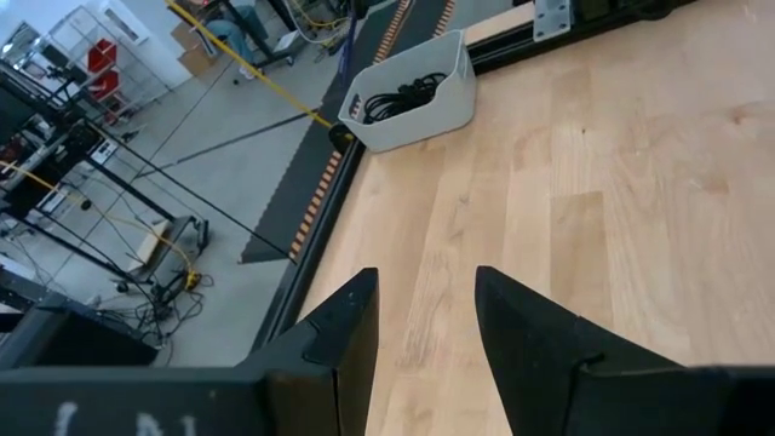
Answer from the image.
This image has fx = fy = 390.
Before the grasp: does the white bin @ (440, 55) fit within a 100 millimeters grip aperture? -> no
